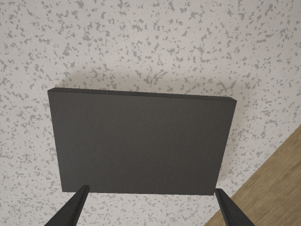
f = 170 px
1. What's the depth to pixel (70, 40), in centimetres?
Around 19.7 cm.
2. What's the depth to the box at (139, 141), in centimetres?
Around 22.3 cm.
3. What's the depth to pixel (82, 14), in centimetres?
Around 18.8 cm.
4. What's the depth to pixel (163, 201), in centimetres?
Around 28.7 cm.
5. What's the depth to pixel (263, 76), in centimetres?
Around 21.9 cm.
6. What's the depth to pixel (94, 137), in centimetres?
Around 21.9 cm.
